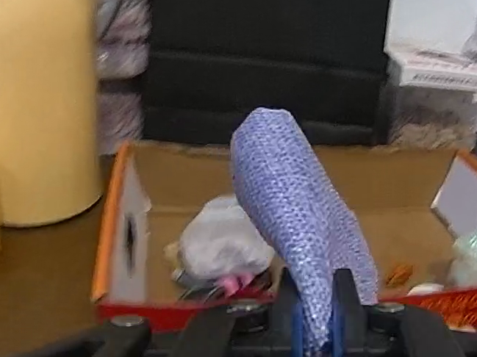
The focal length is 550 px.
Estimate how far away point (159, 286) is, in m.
0.39
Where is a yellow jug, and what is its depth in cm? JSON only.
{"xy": [24, 63], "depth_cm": 39.6}
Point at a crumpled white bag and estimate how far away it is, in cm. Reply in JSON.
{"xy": [223, 239], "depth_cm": 38.1}
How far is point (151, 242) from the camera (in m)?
0.45
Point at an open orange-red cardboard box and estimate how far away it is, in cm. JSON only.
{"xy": [413, 198], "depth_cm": 55.3}
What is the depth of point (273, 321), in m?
0.11
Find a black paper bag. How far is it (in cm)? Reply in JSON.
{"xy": [278, 4], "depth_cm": 55.9}
